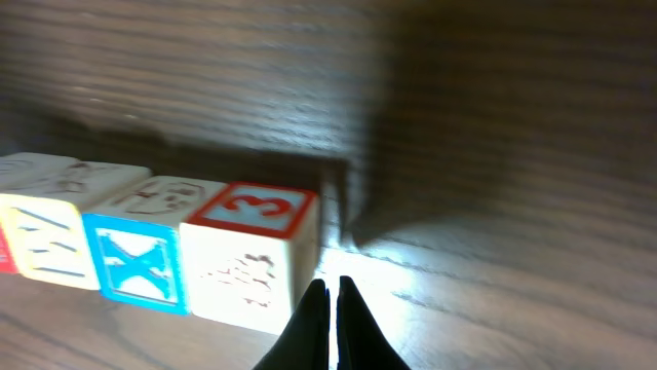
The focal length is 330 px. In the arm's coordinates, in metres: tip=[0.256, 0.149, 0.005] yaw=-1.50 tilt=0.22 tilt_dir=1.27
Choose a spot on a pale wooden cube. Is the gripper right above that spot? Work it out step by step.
Pale wooden cube: at (249, 234)
Going straight down, the gripper lands at: (337, 267)
Gap right in the picture ≈ -0.017 m
Gap up in the picture ≈ 0.024 m
Picture right, in the arm's axes = (cos(yaw), sin(yaw)) = (cos(-1.50), sin(-1.50)) = (0.071, -0.997)
Picture up, in the arm's axes = (-sin(yaw), cos(yaw)) = (0.997, 0.071)
Move = gap right × picture right + gap up × picture up = -0.017 × (0.071, -0.997) + 0.024 × (0.997, 0.071) = (0.023, 0.019) m
New position = tip + move = (0.256, 0.149) + (0.023, 0.019) = (0.279, 0.168) m
Length of the move = √(0.023² + 0.019²) = 0.030 m
Lined up (within 0.02 m)? 0.030 ≥ 0.02, so no
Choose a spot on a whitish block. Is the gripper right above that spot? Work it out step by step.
Whitish block: at (133, 221)
Going straight down, the gripper lands at: (337, 267)
Gap right in the picture ≈ -0.051 m
Gap up in the picture ≈ 0.025 m
Picture right, in the arm's axes = (cos(yaw), sin(yaw)) = (cos(-1.50), sin(-1.50)) = (0.071, -0.997)
Picture up, in the arm's axes = (-sin(yaw), cos(yaw)) = (0.997, 0.071)
Move = gap right × picture right + gap up × picture up = -0.051 × (0.071, -0.997) + 0.025 × (0.997, 0.071) = (0.021, 0.053) m
New position = tip + move = (0.256, 0.149) + (0.021, 0.053) = (0.277, 0.202) m
Length of the move = √(0.021² + 0.053²) = 0.057 m
Lined up (within 0.02 m)? 0.057 ≥ 0.02, so no
